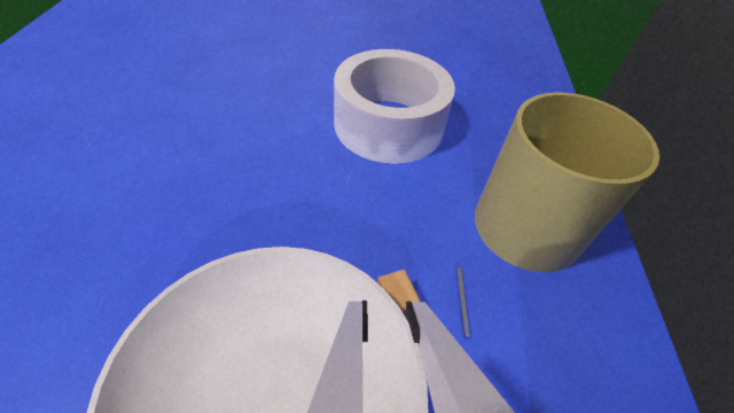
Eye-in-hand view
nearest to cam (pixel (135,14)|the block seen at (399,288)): The block seen at (399,288).
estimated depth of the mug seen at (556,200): 231mm.
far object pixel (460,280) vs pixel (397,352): Pixel (460,280).
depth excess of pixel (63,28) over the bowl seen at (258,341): 213mm.
